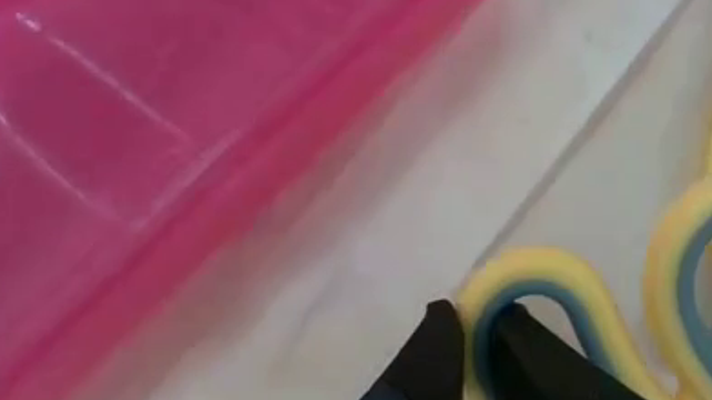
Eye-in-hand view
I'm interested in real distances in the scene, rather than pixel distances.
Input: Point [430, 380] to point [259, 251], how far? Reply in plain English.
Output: distance from point [430, 380] to point [259, 251] is roughly 9.3 cm
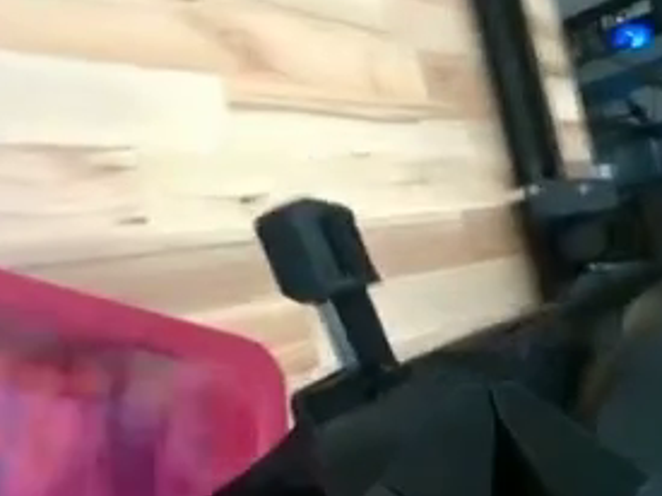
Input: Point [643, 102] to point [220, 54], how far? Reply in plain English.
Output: distance from point [643, 102] to point [220, 54] is roughly 245.2 cm
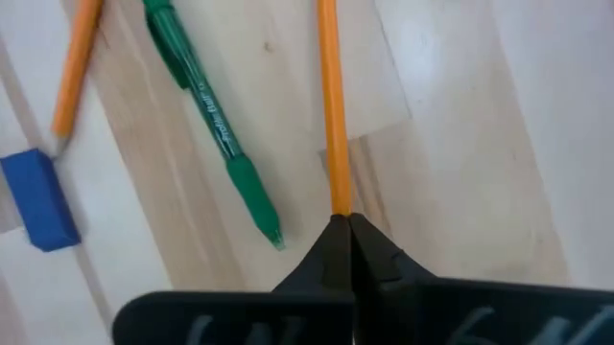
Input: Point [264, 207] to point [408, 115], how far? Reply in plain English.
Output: distance from point [264, 207] to point [408, 115] is roughly 7.5 cm
